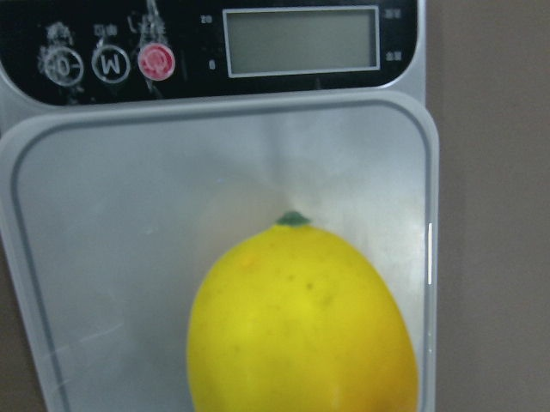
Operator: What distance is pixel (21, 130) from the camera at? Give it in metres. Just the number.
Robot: 0.119
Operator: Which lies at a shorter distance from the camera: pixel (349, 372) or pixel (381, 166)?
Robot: pixel (349, 372)
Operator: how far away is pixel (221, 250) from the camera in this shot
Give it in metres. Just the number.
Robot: 0.138
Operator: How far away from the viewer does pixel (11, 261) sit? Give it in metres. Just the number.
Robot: 0.125
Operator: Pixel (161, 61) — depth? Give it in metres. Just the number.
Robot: 0.134
